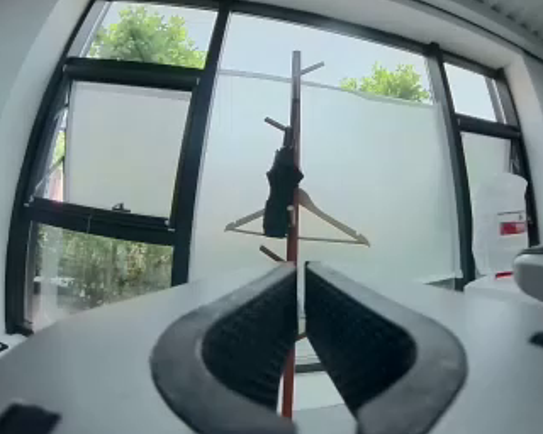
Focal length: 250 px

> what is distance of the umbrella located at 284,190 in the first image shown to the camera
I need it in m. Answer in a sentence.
The depth is 0.69 m.
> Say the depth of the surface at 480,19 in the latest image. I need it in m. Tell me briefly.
Around 1.20 m.
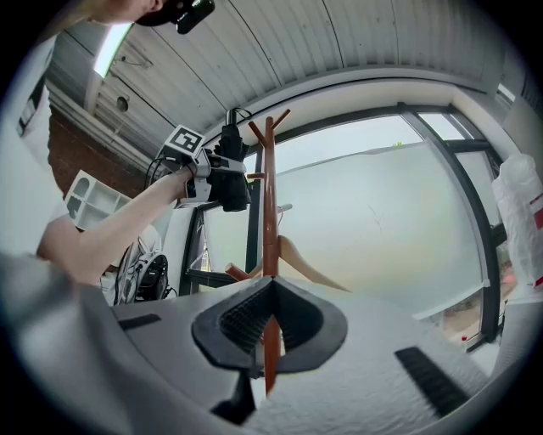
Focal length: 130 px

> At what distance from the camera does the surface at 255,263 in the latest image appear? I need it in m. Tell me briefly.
Maybe 0.82 m.
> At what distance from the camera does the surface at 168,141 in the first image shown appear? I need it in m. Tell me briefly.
Approximately 1.33 m.
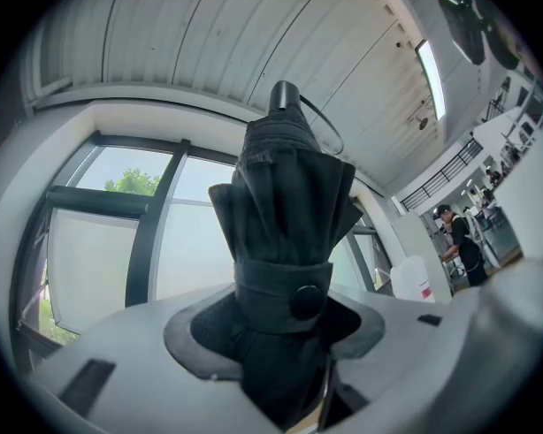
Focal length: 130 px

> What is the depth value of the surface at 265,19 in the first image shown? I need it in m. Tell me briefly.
Somewhere near 1.38 m.
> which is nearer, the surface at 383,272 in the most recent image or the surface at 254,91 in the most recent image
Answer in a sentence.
That would be the surface at 254,91 in the most recent image.
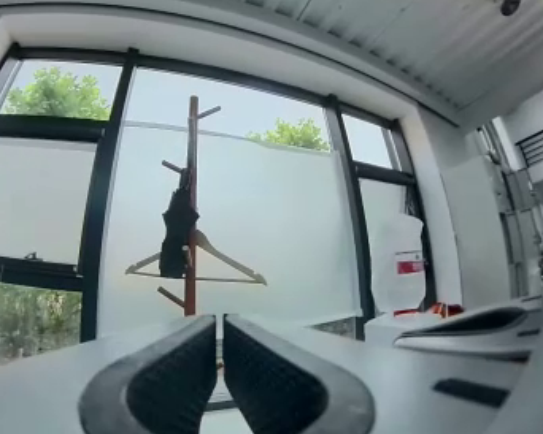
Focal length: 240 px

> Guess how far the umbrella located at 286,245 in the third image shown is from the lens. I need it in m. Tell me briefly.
Around 0.07 m.
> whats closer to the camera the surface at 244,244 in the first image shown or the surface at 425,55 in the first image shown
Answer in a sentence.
The nearer one is the surface at 244,244 in the first image shown.
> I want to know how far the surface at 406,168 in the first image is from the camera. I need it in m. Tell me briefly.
1.49 m or so.
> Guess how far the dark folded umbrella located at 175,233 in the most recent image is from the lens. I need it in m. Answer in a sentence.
It's roughly 0.59 m from the lens.
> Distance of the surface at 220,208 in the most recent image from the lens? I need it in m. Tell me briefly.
Approximately 1.38 m.
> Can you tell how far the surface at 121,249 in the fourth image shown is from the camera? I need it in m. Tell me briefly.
1.06 m.
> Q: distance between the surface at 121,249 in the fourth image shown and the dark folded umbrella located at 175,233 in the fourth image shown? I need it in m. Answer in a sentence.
The distance is about 0.70 m.
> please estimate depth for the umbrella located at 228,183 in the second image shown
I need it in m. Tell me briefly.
Looks like 0.29 m.
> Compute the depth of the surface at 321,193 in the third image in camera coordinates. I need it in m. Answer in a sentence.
It's 0.07 m away.
